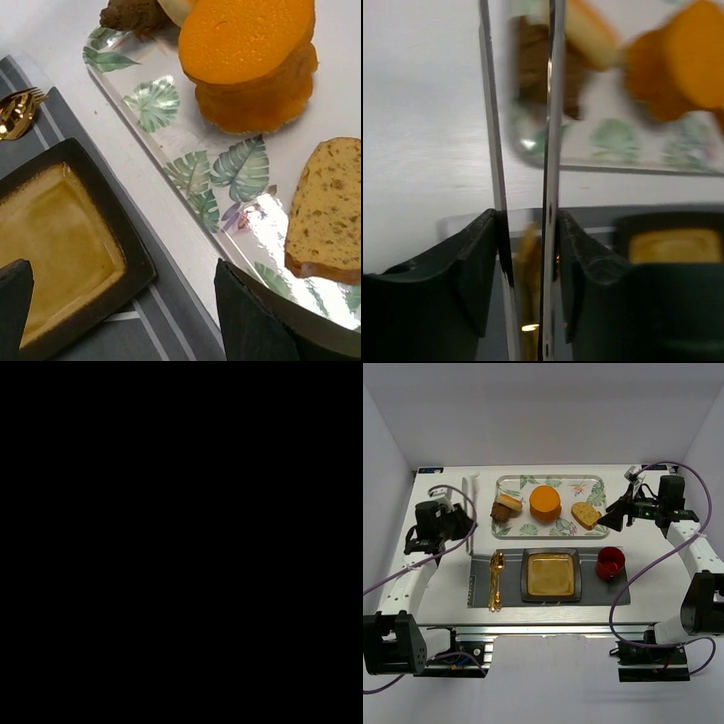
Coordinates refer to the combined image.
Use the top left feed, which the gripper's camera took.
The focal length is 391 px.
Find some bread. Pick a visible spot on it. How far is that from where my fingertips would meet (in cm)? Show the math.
Where the fingertips would meet: at (122, 270), depth ≈ 14.9 cm
Bread: at (346, 217), depth ≈ 30.0 cm
Ahead = object depth - fingertip depth = 30.0 - 14.9 = 15.1 cm
Right of the fingertips ≈ 16.7 cm
Down from the fingertips ≈ -2.4 cm
Straight-line distance = √(ahead² + right² + down²) = √(15.1² + 16.7² + (-2.4)²) = 22.6 cm
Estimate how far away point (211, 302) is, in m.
0.338
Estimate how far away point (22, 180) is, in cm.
42.8
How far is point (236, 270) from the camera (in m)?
0.131
